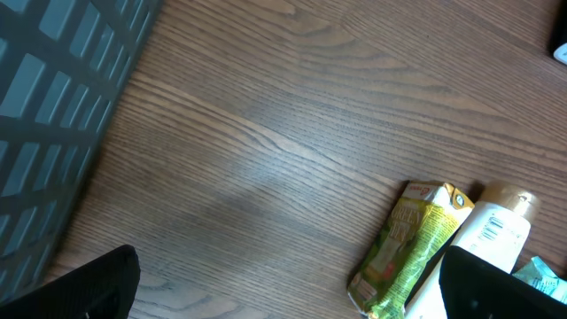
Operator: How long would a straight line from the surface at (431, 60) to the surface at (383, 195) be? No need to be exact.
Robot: About 15cm.
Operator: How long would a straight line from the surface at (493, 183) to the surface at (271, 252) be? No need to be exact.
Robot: About 24cm.
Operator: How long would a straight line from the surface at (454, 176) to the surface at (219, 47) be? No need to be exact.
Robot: About 28cm.
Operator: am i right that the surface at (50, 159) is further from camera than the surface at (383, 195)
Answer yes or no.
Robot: No.
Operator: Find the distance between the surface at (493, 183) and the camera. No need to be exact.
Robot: About 29cm.
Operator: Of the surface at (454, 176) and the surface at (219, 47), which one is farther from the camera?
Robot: The surface at (454, 176).
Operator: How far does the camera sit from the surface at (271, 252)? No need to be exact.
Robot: About 27cm.
